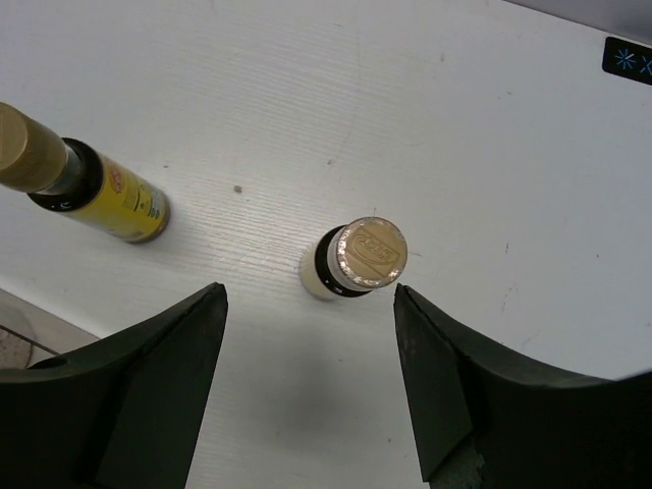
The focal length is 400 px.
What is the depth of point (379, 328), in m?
0.301
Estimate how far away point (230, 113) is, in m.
0.306
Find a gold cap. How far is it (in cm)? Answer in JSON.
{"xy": [33, 152], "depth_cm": 14.7}
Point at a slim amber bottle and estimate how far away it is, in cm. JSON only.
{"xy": [64, 175], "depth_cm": 17.0}
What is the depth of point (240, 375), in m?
0.288
